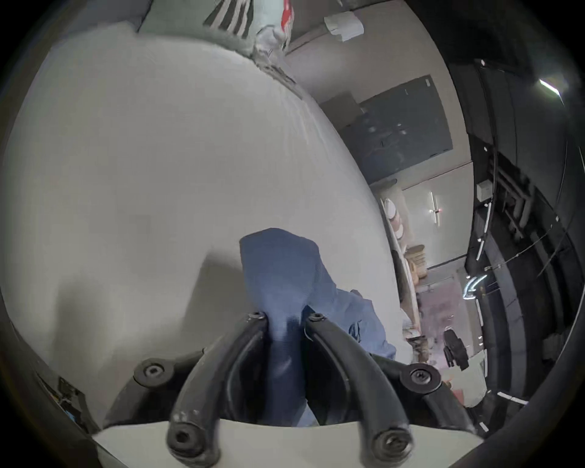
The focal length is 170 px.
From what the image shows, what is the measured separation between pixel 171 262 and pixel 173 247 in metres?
0.011

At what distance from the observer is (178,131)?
0.419ft

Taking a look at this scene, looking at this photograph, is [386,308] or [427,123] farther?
[427,123]

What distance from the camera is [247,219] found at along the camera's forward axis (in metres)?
0.168

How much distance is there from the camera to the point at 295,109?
0.464 meters

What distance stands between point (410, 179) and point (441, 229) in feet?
6.271

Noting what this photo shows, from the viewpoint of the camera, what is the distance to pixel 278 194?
0.749 feet

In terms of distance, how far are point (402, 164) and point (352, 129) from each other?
112.1 cm

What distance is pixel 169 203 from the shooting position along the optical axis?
10.9 centimetres

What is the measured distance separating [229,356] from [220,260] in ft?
0.279

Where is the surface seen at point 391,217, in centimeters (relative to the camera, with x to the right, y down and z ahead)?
(176.9, -29.3, 276.8)

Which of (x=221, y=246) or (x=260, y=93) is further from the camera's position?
(x=260, y=93)

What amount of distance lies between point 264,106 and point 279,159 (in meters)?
0.149

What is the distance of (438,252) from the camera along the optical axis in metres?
3.979

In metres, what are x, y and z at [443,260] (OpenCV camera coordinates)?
(4.884, 0.873, 4.188)

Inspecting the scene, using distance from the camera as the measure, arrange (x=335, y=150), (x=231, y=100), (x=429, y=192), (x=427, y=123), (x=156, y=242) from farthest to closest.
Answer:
(x=429, y=192) → (x=427, y=123) → (x=335, y=150) → (x=231, y=100) → (x=156, y=242)

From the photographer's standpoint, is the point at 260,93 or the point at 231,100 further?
the point at 260,93

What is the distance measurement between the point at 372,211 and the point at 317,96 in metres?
2.167

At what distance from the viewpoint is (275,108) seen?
1.109 ft

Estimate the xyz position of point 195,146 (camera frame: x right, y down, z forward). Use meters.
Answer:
(-0.097, -0.087, 0.142)

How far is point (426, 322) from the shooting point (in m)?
5.228

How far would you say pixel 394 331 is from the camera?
631mm

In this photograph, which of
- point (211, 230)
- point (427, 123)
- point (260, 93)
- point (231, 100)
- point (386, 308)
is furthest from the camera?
point (427, 123)
